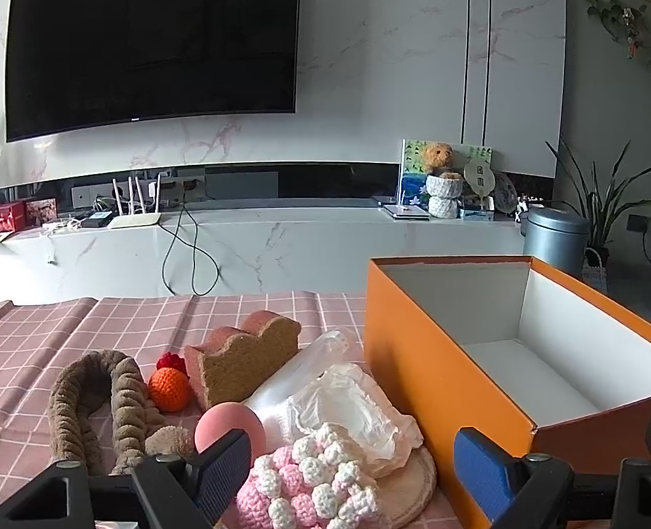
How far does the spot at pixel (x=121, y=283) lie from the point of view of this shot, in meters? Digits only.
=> 1.593
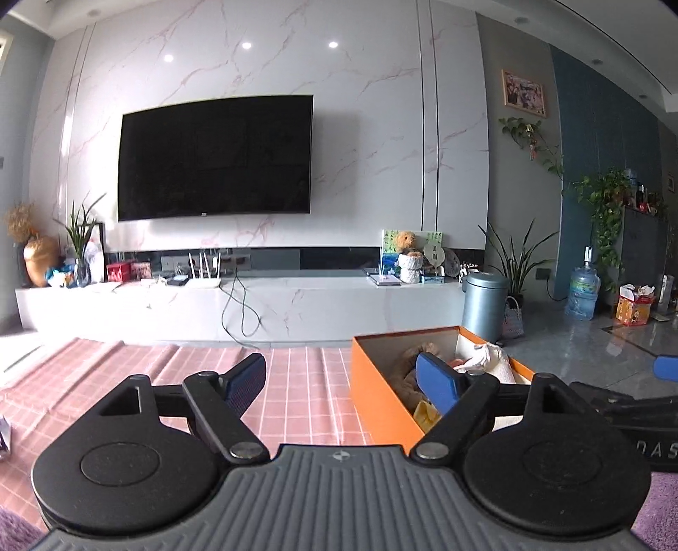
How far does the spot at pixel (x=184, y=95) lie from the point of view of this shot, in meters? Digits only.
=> 1.512
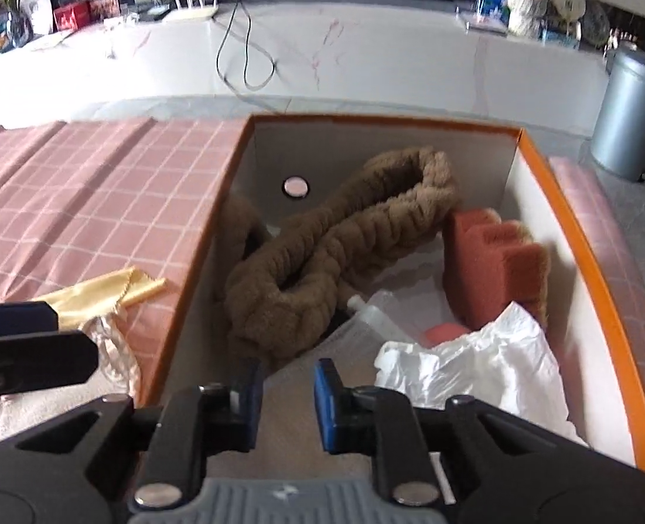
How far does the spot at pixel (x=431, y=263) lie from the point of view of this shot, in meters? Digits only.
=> 0.352
